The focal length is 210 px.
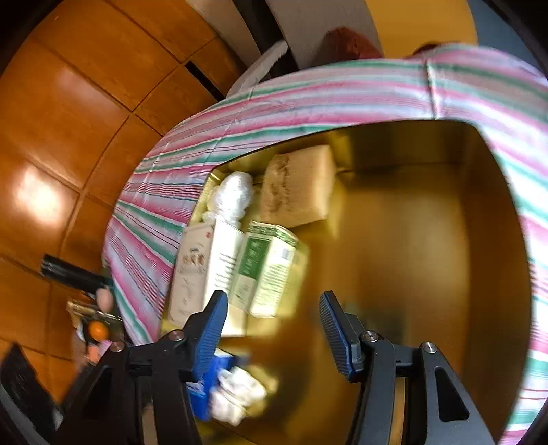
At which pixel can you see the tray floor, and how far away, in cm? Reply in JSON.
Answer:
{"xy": [411, 256], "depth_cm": 13.1}

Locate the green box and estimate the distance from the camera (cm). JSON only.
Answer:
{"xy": [268, 267], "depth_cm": 15.1}

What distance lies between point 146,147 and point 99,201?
0.31 metres

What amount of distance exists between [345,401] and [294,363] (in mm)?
53

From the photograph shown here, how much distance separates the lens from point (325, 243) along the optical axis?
172mm

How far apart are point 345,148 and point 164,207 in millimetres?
339

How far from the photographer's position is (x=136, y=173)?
62.1 centimetres

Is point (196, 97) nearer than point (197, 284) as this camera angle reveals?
No

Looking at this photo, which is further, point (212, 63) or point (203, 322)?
point (212, 63)

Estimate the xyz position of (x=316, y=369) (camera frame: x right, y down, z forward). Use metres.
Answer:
(0.033, 0.099, 0.135)

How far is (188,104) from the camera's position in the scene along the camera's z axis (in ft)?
2.71

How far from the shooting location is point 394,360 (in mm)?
56

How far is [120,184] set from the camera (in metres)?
0.68

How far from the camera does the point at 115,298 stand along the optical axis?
0.38 metres

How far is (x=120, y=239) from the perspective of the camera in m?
0.46

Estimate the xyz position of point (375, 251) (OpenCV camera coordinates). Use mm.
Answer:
(78, 10, 148)

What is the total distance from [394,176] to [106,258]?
26.14 inches

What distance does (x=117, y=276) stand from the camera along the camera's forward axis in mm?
376

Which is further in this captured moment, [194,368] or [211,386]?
[211,386]
